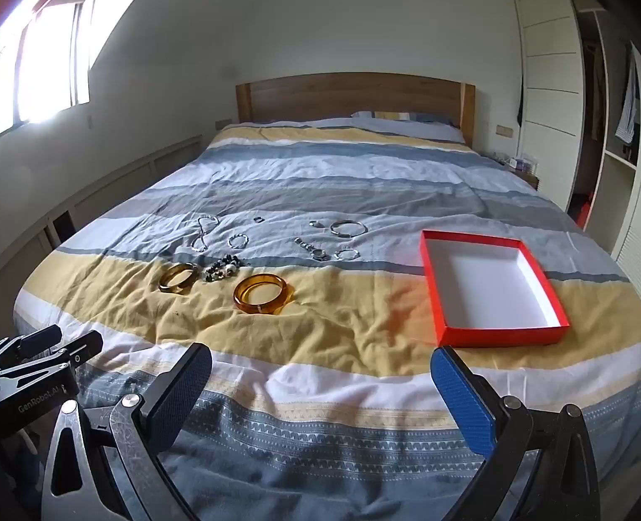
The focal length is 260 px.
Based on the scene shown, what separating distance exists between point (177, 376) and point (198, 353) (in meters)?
0.02

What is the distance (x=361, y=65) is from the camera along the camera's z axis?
4.882ft

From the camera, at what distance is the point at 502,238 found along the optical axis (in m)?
0.38

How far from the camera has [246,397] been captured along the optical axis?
0.694 ft

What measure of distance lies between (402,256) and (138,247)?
0.54 m

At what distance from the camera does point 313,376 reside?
0.24m

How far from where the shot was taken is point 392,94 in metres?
1.55

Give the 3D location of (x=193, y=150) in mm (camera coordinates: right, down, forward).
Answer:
(-1126, -988, 1949)

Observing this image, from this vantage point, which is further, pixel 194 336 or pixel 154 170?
pixel 154 170

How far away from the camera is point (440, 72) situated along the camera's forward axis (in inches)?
54.80

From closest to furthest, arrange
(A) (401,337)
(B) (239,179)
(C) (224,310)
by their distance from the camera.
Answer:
(A) (401,337), (C) (224,310), (B) (239,179)

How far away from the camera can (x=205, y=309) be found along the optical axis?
1.034ft

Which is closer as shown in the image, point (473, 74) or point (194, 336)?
point (194, 336)

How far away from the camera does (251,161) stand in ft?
3.45

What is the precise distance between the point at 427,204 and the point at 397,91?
58.46 inches

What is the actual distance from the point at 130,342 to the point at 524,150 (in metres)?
2.48

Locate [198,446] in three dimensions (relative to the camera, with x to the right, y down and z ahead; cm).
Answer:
(-10.7, 16.0, 16.2)

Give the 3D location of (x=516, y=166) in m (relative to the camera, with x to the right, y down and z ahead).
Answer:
(1.449, -0.715, 1.414)

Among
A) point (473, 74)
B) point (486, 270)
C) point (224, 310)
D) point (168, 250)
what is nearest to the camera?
point (224, 310)

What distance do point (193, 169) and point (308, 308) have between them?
1.07 meters

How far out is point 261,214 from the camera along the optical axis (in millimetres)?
566

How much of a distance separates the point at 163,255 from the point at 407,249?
1.502ft

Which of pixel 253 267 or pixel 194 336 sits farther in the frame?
pixel 253 267
